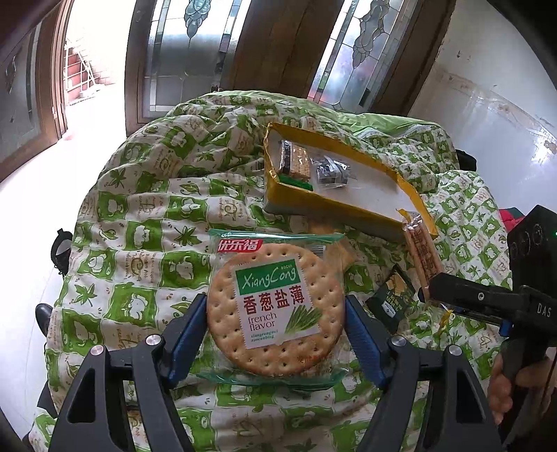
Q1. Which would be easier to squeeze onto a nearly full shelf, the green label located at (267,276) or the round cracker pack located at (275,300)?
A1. the green label

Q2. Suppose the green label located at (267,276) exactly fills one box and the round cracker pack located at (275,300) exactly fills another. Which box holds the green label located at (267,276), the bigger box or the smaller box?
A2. the smaller box

